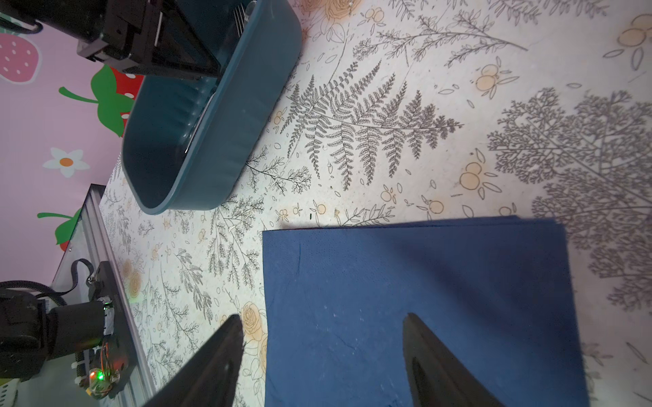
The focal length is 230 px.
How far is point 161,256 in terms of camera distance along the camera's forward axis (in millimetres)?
321

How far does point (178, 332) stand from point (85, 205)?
46.0cm

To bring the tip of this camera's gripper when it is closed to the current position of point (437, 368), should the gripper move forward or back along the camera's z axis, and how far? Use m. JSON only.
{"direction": "back", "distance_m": 0.027}

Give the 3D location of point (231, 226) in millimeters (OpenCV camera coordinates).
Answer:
(-100, 29, 253)

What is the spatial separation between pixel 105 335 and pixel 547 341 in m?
0.50

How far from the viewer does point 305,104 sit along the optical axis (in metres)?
0.22

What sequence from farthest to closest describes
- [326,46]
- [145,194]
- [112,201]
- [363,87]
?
[112,201], [145,194], [326,46], [363,87]

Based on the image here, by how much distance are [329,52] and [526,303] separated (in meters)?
0.23

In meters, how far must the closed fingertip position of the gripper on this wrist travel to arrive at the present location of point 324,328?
0.09

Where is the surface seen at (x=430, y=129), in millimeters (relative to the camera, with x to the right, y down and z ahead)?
(75, -45, 159)

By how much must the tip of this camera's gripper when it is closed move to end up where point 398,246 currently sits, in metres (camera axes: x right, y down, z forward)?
(0.053, -0.020, 0.060)

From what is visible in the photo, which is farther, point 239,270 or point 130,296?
point 130,296

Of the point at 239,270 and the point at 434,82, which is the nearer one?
the point at 434,82

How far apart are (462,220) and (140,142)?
1.153 feet

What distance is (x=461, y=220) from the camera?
14.1 centimetres

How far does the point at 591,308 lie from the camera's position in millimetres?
109

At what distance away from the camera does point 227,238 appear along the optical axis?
0.831 feet

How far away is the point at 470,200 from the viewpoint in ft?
0.46

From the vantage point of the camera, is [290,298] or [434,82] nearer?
[434,82]

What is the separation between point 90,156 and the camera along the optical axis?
19.26 inches

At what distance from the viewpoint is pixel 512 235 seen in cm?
12.5

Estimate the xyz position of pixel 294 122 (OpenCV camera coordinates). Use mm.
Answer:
(-28, -71, 226)

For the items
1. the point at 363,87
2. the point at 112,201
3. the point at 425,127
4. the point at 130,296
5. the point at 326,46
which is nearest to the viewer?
the point at 425,127

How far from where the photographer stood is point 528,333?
0.12m

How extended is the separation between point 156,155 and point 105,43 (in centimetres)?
14.0

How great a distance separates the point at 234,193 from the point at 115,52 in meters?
0.15

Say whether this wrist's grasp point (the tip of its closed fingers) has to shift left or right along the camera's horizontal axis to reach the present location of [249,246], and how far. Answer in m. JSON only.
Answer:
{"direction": "left", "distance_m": 0.073}
